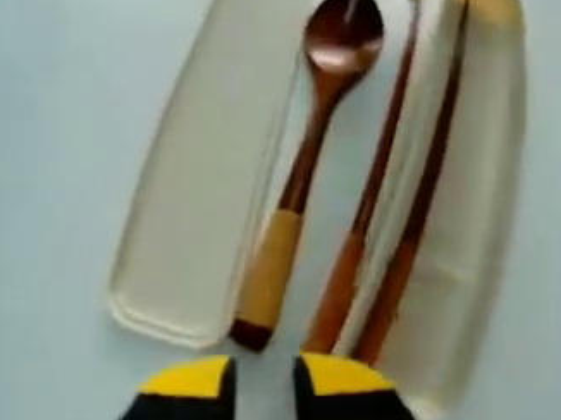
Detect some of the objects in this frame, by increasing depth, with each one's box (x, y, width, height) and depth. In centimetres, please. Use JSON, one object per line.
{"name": "wooden spoon", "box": [351, 0, 119, 367], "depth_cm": 12.8}
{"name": "wooden spoon", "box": [303, 2, 117, 353], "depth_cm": 13.4}

